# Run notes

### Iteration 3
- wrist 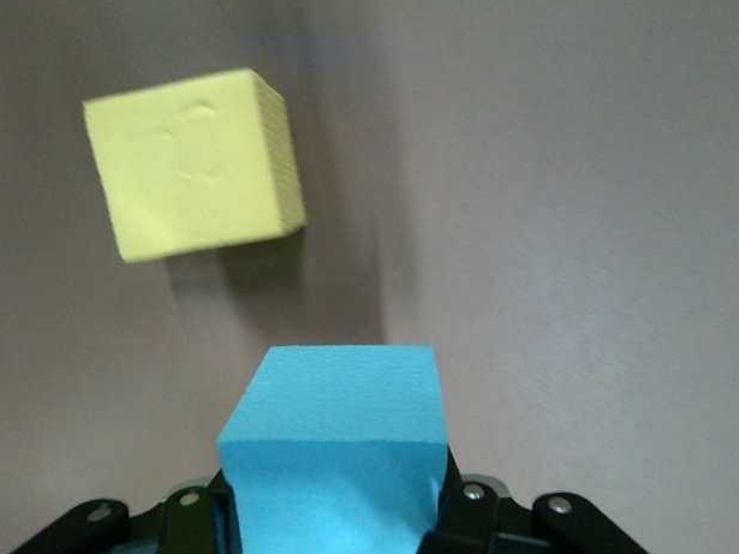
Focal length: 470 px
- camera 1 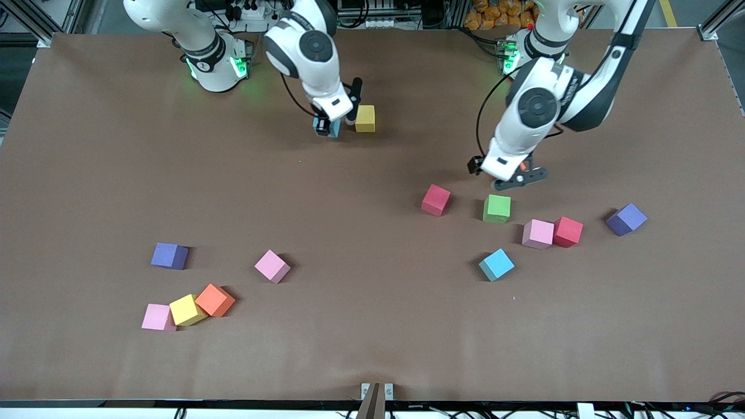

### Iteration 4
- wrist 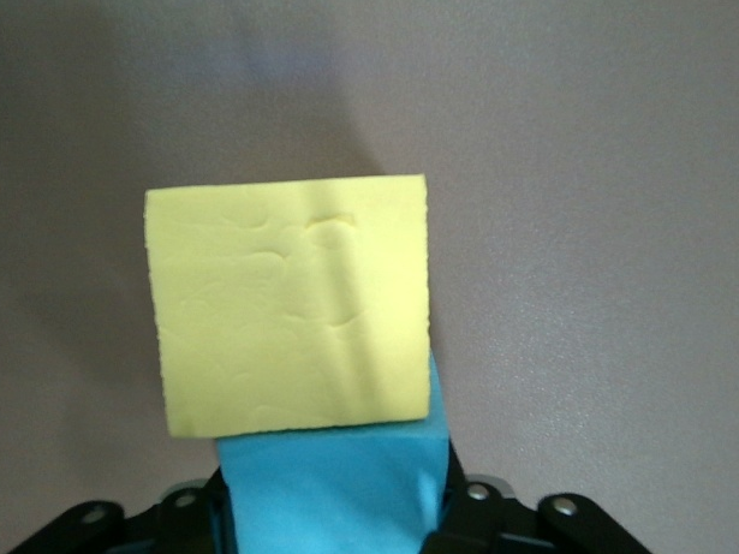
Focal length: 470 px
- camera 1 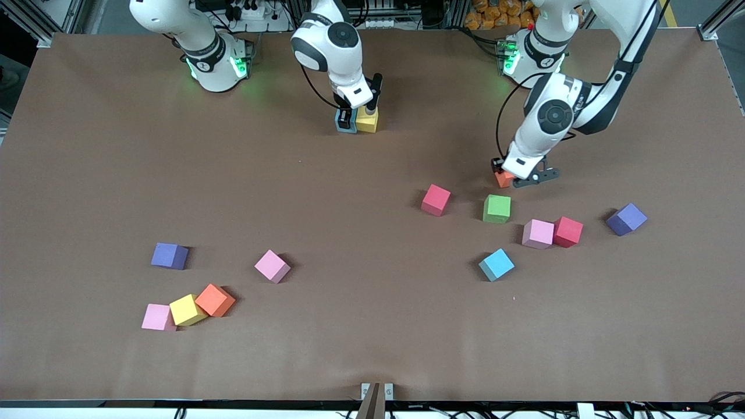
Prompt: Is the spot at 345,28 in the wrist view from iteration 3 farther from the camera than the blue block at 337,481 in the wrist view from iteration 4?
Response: Yes.

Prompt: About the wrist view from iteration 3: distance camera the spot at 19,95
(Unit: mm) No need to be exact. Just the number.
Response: 229

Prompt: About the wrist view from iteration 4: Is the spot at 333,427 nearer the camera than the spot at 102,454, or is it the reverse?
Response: spot at 333,427

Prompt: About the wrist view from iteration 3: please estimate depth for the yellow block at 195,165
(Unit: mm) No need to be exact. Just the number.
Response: 163

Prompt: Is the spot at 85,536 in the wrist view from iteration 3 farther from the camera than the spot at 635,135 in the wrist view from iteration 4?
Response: No.

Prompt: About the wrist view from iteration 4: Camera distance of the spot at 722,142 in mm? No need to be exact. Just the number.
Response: 155

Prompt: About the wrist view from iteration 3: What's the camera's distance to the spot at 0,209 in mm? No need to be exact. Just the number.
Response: 243

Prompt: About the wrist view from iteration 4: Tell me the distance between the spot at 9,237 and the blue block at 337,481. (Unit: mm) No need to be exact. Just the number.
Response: 145

